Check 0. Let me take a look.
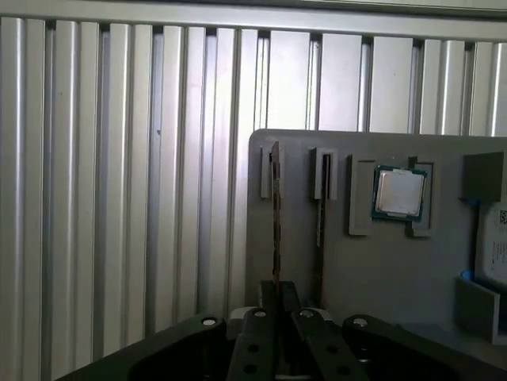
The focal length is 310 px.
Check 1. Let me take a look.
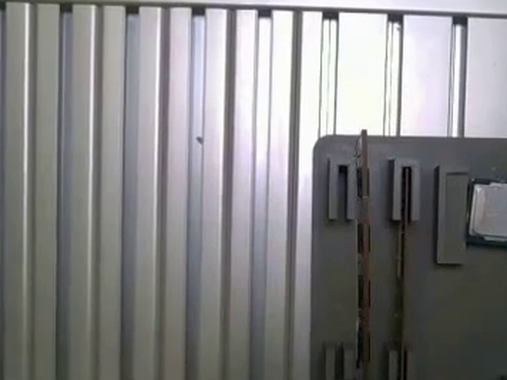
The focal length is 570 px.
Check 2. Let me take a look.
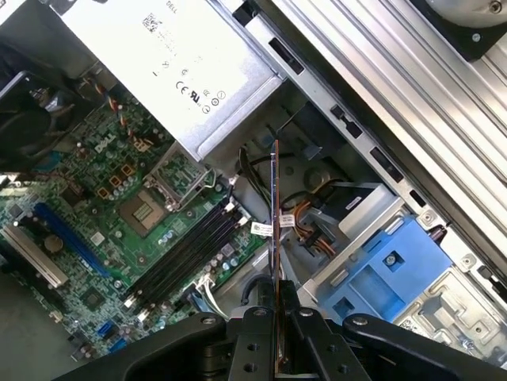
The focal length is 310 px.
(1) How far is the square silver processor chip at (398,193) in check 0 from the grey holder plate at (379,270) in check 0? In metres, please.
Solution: Around 0.060 m.
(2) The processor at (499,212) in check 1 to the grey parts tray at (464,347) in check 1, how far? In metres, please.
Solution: Looks like 0.085 m.
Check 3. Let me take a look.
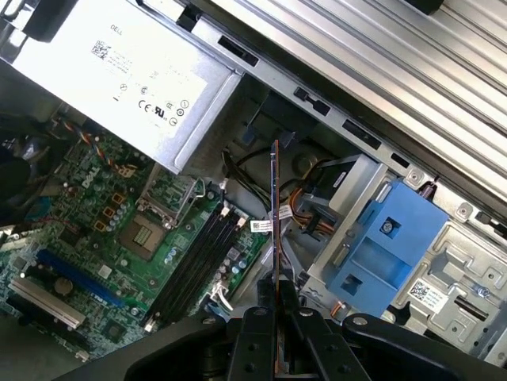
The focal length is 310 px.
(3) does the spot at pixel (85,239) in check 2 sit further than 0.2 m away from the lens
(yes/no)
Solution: Yes
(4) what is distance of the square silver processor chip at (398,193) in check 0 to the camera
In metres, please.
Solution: Estimated at 0.220 m.
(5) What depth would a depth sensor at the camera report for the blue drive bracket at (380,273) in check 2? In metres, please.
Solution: 0.196 m from the camera.
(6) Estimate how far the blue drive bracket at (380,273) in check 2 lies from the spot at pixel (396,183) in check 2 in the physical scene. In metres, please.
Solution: About 0.057 m apart.
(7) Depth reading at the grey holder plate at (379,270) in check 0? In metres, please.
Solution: About 0.235 m from the camera.
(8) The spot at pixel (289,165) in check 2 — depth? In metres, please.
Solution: Approximately 0.355 m.
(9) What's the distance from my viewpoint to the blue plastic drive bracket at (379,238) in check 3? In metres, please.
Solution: It's about 0.195 m away.
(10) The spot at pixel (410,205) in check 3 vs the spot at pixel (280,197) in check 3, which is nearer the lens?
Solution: The spot at pixel (410,205) in check 3, by the look of it.
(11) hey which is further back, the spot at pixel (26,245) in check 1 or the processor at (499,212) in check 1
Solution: The spot at pixel (26,245) in check 1 lies farther out.
